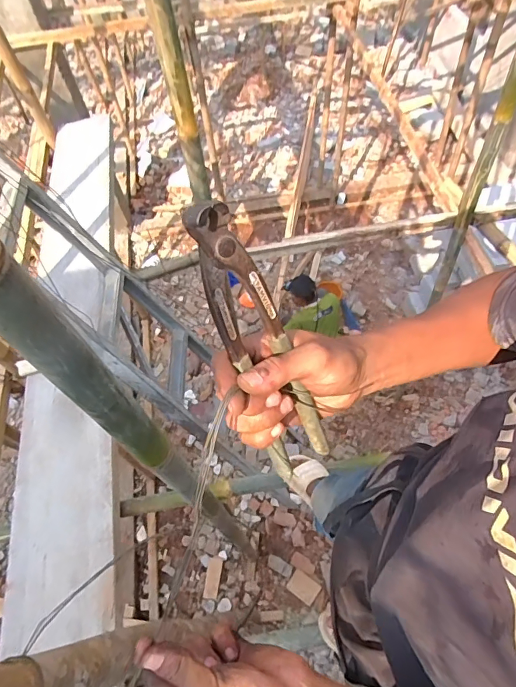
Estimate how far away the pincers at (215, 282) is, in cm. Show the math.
Edge pixels: (183, 212), (292, 477)
Actual size ≈ 19.3 cm
Size in pixels = sqrt((292 - 183)^2 + (477 - 212)^2) = 287 px
Focal length ≈ 440 px
Distance from the camera = focal length * actual size / size in pixels = 440 * 19.3 / 287 = 29.6 cm
